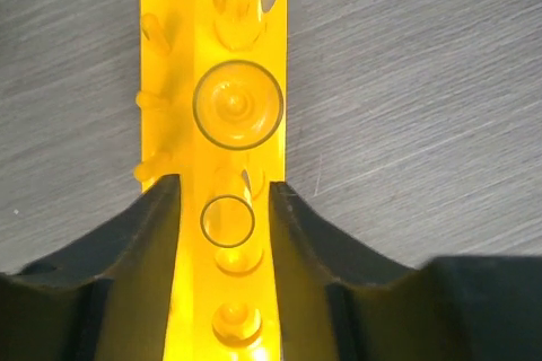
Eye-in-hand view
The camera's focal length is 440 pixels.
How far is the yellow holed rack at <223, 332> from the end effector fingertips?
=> 77mm
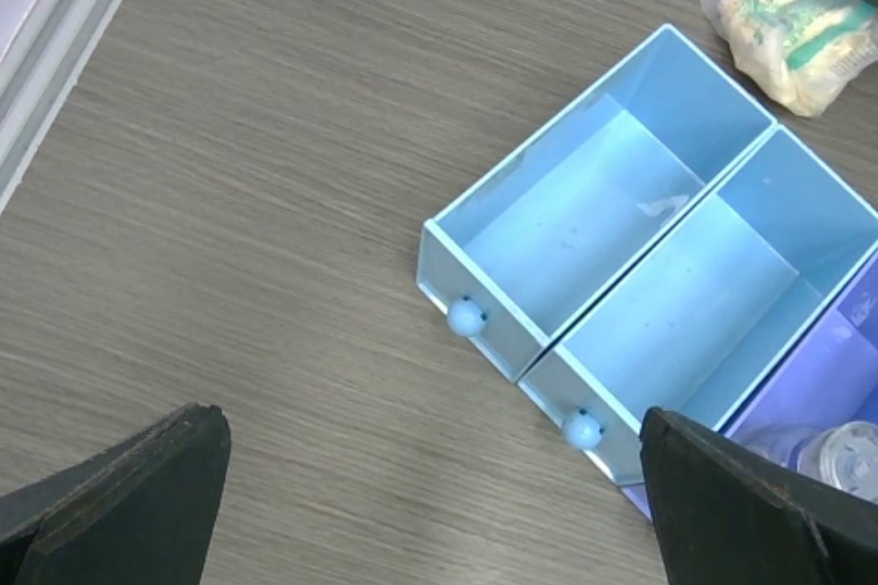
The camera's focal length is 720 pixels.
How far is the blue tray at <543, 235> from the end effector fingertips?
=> 256mm
